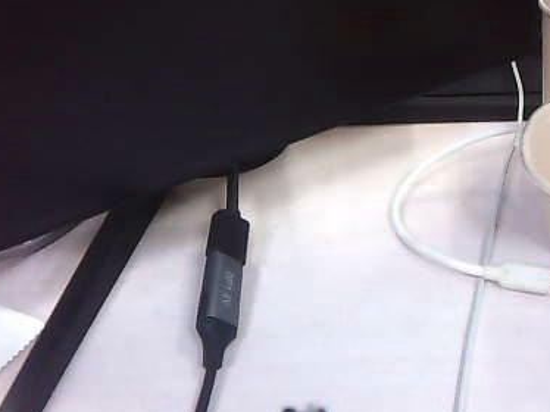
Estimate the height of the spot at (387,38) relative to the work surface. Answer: Approx. 3.5 inches.
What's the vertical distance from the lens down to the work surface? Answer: Approx. 8.8 inches.
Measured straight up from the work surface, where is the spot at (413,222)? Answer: Approx. 0.0 inches.
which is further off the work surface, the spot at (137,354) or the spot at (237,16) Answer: The spot at (237,16).
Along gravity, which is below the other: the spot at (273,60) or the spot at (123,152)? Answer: The spot at (123,152).
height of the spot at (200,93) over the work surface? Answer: Approx. 3.4 inches.
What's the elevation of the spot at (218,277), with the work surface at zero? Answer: Approx. 0.8 inches.
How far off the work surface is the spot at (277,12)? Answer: Approx. 4.6 inches.
